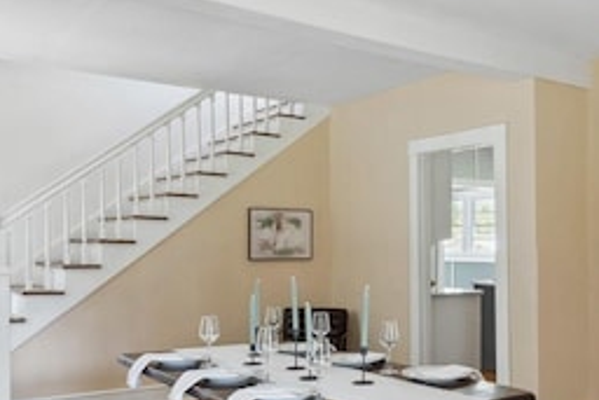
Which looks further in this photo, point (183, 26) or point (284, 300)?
point (284, 300)

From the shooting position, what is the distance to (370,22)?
3774mm

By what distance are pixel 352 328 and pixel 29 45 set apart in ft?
11.4

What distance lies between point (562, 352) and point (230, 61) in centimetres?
315

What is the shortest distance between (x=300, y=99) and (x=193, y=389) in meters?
4.09

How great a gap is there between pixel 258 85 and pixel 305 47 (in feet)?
3.97

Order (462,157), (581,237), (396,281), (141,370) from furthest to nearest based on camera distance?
(462,157), (396,281), (581,237), (141,370)

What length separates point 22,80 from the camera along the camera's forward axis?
6.91 metres

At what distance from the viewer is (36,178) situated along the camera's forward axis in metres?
6.90

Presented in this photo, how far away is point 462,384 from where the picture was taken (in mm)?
2775

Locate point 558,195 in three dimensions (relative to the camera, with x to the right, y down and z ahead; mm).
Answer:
(1754, -38, 4514)

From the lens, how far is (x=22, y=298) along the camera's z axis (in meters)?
5.80

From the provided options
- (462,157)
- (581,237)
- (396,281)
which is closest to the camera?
(581,237)

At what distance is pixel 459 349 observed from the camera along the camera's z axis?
664cm

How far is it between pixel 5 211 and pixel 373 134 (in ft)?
10.7

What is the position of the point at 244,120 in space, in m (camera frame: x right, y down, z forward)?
(-0.49, -0.77, 7.27)

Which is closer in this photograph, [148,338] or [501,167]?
[501,167]

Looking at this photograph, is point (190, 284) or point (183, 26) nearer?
point (183, 26)

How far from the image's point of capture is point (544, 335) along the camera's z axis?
440cm

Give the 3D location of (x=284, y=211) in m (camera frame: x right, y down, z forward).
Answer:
(-0.10, 0.12, 6.77)

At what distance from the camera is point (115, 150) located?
6.56 meters

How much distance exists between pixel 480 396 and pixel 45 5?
3272mm

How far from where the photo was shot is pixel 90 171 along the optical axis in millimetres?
6463
